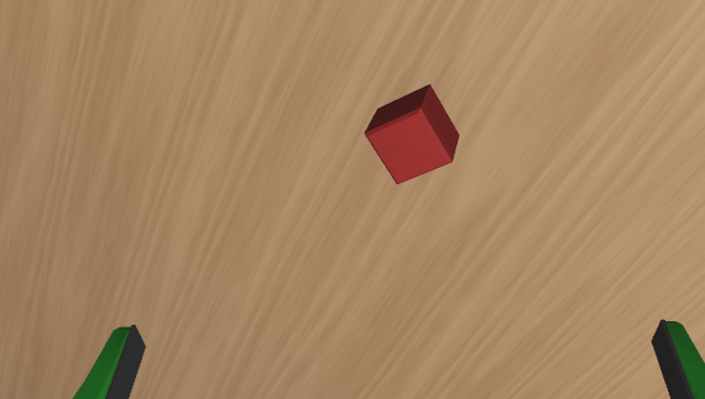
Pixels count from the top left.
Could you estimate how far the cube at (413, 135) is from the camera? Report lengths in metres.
0.26
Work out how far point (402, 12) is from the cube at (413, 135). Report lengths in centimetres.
5
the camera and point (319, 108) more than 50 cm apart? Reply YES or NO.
NO
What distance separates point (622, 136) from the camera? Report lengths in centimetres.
26
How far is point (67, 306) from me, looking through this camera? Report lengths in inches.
17
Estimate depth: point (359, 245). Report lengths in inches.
13
